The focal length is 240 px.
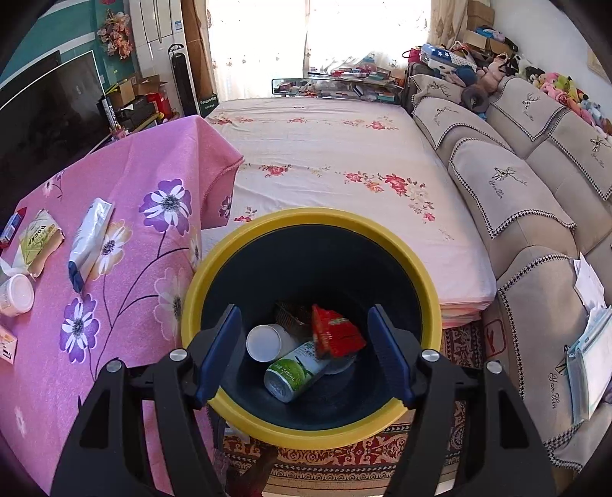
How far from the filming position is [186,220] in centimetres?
22.3

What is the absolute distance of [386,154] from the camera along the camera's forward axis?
120.3 centimetres

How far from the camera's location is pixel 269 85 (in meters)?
2.077

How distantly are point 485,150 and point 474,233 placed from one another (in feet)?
1.398

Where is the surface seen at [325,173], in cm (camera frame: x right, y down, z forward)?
(10.5, -36.2, 107.6)

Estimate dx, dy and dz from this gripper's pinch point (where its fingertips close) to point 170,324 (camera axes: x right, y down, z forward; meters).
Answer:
(-0.110, 0.025, 0.034)

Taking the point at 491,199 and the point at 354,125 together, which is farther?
the point at 354,125

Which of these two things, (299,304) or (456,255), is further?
(456,255)

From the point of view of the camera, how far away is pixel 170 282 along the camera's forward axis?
17.7cm

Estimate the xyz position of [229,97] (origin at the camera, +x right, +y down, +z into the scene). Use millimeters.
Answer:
(-845, -1734, 2175)

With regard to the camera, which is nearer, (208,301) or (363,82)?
(208,301)

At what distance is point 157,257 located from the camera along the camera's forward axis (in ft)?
0.570

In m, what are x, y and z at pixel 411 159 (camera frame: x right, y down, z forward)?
(0.622, -0.521, 1.186)

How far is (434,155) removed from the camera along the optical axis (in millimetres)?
1231

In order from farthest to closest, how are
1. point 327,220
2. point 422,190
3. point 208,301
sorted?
point 422,190 → point 327,220 → point 208,301

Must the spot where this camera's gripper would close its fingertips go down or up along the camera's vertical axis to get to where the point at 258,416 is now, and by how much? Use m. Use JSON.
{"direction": "down", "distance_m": 0.093}

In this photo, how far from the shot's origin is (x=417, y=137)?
138.1 centimetres

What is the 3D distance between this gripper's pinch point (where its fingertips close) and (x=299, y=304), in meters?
0.216

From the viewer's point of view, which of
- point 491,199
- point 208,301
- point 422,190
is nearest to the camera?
point 208,301

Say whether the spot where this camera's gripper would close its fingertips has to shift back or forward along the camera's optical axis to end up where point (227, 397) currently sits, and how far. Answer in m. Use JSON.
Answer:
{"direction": "forward", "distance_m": 0.022}

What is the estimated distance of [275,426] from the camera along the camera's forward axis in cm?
13.9

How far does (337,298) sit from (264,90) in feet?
8.496

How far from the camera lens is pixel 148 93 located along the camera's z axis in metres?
1.403

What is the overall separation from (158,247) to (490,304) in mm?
1018

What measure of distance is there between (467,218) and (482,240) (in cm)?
14.1

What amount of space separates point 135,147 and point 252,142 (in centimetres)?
114.8

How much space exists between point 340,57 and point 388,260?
2.635 meters
